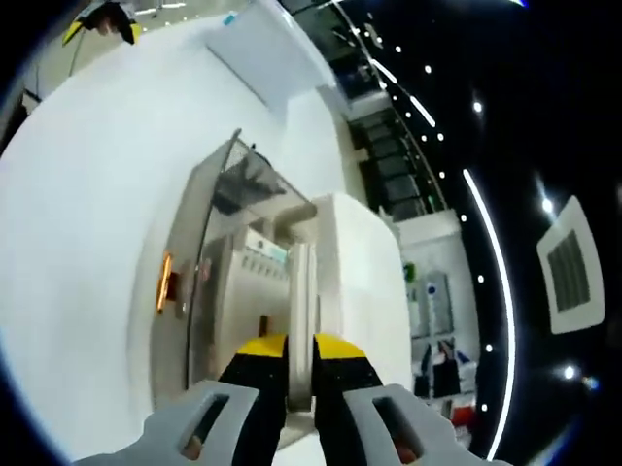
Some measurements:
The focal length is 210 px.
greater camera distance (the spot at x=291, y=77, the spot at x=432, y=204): the spot at x=432, y=204
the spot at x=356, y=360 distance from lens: 7.9 cm
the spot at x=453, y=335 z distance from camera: 331.5 cm
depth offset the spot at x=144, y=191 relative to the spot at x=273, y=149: -34.7 cm
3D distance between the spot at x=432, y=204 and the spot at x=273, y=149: 509.4 cm
